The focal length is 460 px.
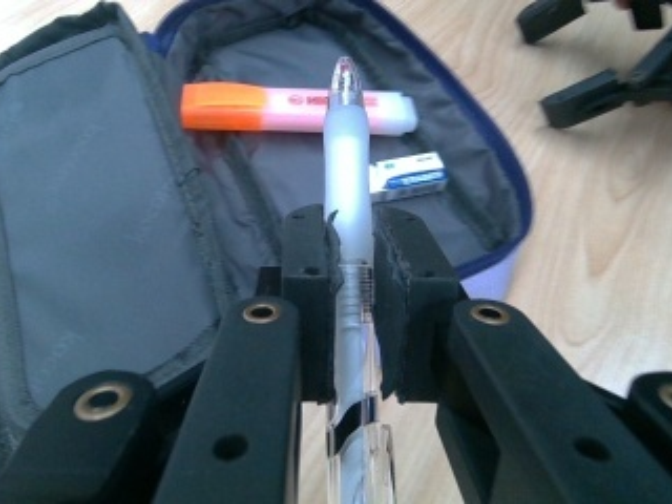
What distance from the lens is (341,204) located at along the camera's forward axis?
0.10 meters

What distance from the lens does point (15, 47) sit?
9.00 inches

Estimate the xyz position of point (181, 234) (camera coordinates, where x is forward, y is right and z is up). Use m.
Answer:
(0.178, -0.061, 0.007)

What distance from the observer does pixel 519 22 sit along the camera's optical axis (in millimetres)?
315

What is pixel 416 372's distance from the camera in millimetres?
85

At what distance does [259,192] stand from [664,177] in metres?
0.23

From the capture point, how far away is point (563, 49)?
0.33 metres

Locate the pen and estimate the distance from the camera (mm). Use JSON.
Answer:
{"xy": [347, 166], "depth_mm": 102}

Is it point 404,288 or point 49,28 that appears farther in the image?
point 49,28

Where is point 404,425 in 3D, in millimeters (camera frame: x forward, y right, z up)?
(182, 27, -69)

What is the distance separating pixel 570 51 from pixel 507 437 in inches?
13.59

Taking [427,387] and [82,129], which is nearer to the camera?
[427,387]

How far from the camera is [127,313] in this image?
0.17 metres

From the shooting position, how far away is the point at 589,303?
0.722 feet

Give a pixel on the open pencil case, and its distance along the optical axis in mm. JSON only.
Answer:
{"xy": [76, 211], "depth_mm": 187}

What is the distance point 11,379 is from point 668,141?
0.36m

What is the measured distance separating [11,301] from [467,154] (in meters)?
0.22

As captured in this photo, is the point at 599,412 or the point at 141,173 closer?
the point at 599,412

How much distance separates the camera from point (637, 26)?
0.31 metres
